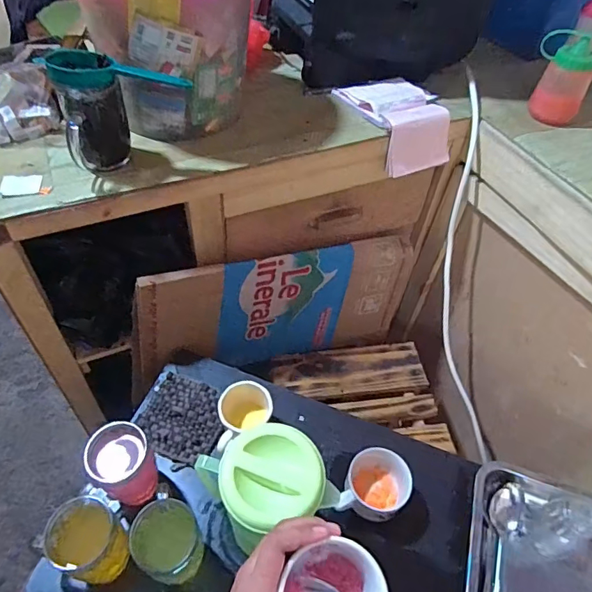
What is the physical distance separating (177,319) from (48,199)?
27.3cm

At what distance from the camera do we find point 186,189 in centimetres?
65.5

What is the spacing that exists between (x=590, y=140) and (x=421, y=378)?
0.50m

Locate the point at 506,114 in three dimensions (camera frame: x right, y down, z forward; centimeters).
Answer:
(34.9, -30.3, 79.0)

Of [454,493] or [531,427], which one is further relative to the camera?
[531,427]

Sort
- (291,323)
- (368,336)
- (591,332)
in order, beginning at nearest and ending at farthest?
(591,332) → (291,323) → (368,336)

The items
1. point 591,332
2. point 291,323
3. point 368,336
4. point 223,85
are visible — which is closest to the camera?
point 223,85

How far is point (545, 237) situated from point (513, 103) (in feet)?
0.81

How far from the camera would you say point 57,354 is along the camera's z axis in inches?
30.76

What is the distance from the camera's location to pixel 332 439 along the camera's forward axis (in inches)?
28.69

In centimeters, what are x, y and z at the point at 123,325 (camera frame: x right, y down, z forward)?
(-31.5, 5.4, 83.0)

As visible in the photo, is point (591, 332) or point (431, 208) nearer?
point (591, 332)

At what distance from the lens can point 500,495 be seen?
66.4 cm

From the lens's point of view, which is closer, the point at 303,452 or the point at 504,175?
the point at 303,452

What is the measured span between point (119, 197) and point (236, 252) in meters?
0.24

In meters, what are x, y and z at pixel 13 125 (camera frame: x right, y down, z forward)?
(-0.421, -0.254, 0.659)

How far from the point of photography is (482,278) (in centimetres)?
91.1

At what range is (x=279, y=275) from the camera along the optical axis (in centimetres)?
80.6

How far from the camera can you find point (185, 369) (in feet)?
2.56

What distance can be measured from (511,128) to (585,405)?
46.7cm

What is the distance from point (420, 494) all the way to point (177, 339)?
0.45 metres

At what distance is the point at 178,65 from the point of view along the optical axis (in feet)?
1.98

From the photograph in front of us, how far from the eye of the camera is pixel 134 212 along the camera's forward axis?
2.101 feet
